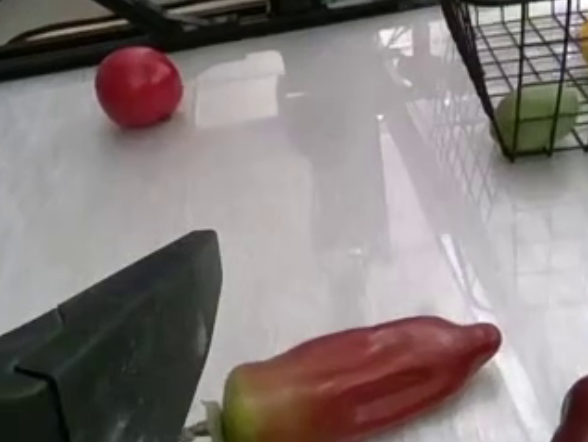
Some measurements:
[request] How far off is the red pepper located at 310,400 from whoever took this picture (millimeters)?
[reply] Approximately 242 millimeters.
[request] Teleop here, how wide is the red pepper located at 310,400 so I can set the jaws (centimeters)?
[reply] Probably around 4.2 centimeters.
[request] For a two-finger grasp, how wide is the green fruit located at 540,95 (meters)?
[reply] Close to 0.051 meters.
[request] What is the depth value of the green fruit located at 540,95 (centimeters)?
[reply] Maybe 39.2 centimeters.
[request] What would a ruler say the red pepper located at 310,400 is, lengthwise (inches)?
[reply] Maybe 5.1 inches.
